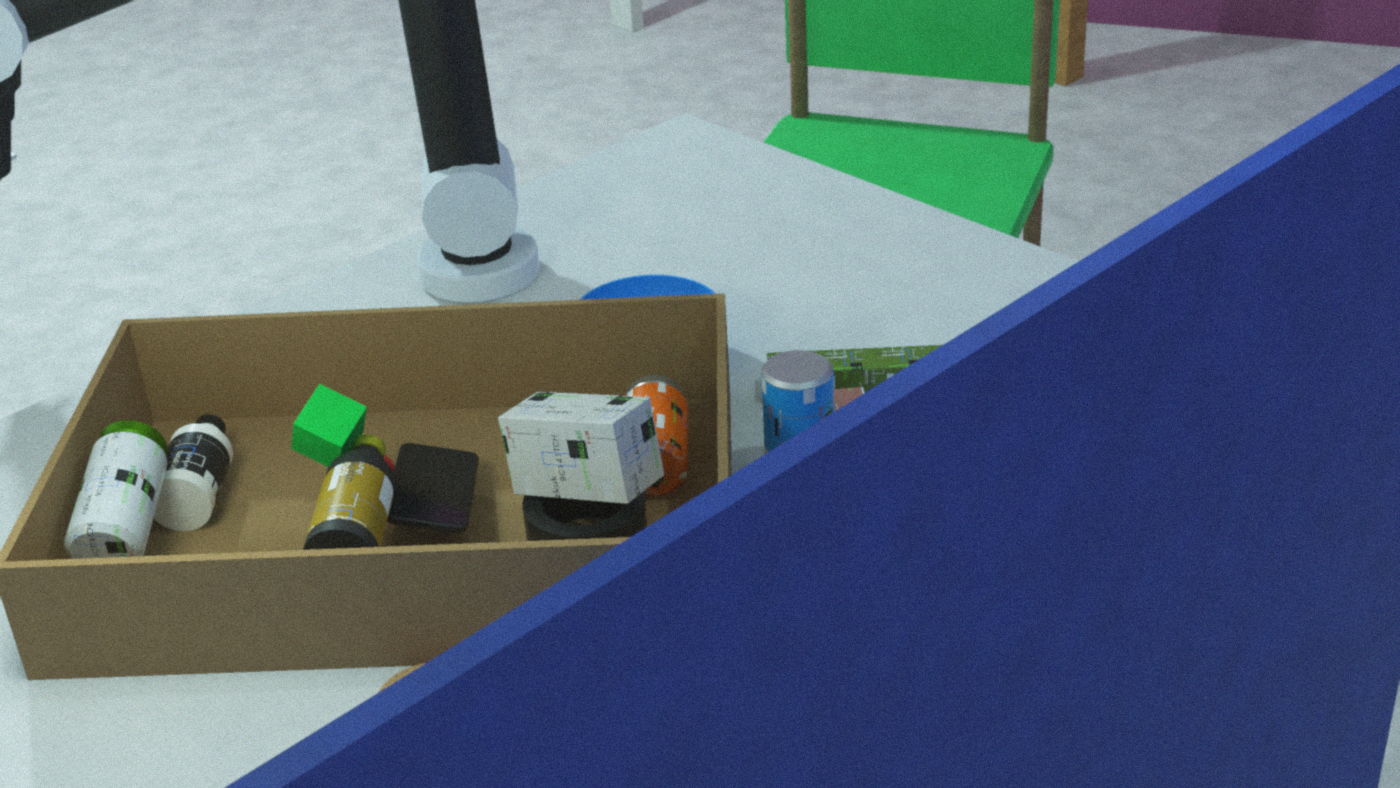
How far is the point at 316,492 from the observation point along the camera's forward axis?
1767 mm

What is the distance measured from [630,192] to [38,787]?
1.09 meters

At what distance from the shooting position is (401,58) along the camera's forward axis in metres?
4.45

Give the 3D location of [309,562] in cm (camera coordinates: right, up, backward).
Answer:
(-31.6, -13.6, -149.2)

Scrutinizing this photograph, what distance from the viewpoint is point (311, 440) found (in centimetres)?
163.8

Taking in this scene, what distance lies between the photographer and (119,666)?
1.55 metres

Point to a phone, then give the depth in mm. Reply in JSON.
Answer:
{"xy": [433, 488], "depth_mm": 1687}

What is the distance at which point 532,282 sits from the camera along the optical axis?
2.10m

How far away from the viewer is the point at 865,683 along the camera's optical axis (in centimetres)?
120.2

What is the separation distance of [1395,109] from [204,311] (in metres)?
2.48

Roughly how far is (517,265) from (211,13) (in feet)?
9.93

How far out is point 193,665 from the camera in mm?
1552

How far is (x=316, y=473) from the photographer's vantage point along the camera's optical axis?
1794mm

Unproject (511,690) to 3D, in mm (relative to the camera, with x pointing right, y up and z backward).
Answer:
(-97, -153, -950)

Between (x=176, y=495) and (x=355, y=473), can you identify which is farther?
(x=176, y=495)

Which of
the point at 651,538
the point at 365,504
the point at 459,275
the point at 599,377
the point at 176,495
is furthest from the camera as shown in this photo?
the point at 459,275

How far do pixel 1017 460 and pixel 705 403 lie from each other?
66.1cm

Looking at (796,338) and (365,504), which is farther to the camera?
(796,338)
